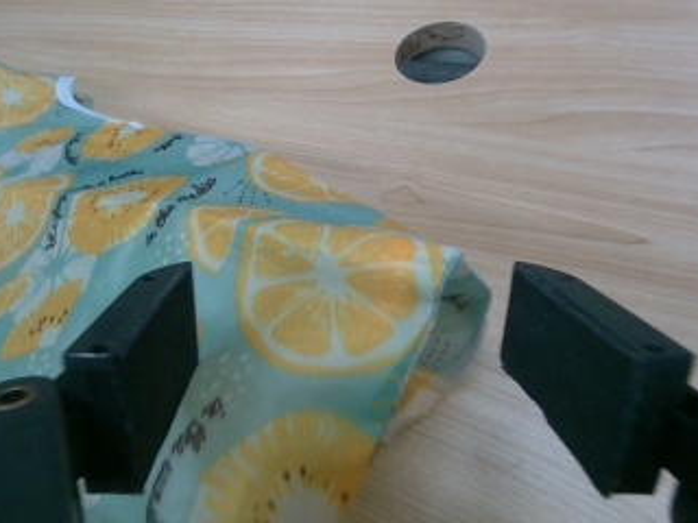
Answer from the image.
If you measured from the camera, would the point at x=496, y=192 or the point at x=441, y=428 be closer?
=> point at x=441, y=428
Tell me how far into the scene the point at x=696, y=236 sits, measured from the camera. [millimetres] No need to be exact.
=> 197
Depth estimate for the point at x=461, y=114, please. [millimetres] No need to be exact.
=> 247
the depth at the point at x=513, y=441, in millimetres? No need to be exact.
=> 176
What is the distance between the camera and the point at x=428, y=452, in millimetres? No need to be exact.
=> 179
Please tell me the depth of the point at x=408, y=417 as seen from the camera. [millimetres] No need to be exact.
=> 183
